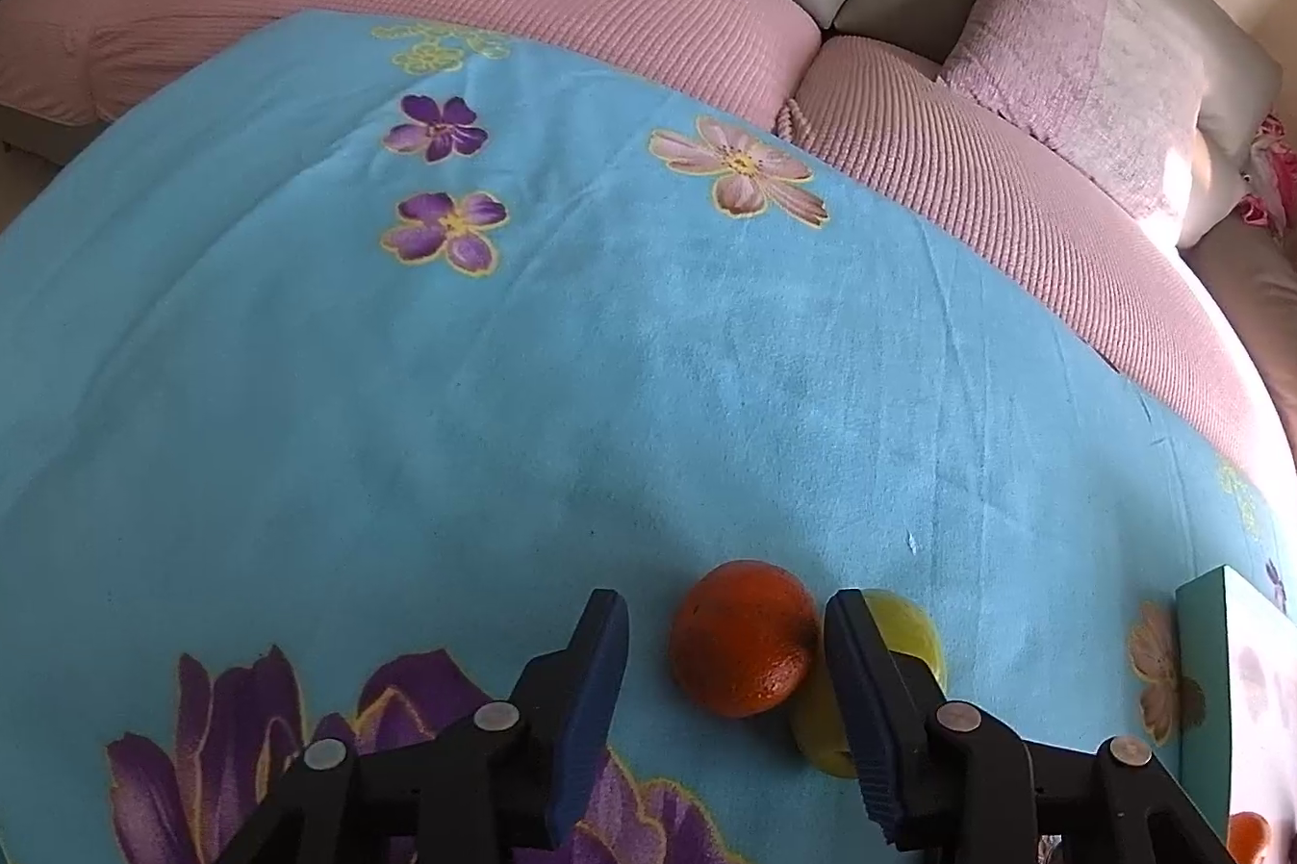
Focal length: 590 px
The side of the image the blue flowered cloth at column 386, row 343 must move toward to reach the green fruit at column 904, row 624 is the right.
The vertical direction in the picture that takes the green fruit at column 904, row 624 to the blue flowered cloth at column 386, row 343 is up.
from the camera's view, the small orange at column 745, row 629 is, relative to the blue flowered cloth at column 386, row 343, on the right.
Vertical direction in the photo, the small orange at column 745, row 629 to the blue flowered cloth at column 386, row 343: up.
